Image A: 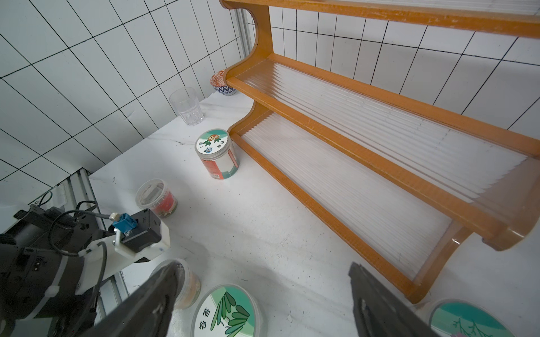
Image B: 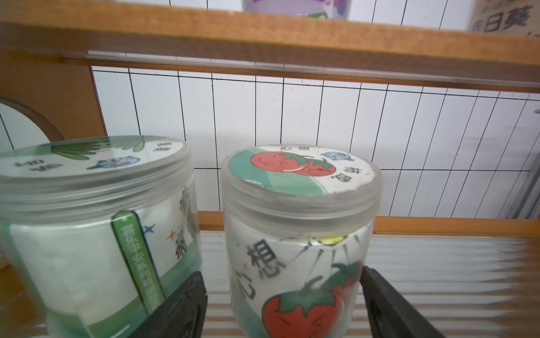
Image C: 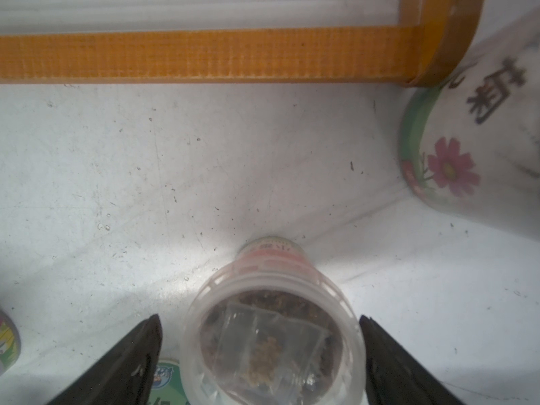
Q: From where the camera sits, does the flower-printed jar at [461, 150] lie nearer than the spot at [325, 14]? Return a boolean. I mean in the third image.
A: True
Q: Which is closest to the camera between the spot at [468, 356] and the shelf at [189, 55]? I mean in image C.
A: The shelf at [189, 55].
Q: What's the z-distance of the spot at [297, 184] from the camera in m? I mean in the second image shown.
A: Around 0.076 m.
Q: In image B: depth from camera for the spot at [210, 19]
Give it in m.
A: Around 0.061 m.
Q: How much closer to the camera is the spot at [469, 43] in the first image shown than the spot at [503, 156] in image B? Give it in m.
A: 0.101 m.
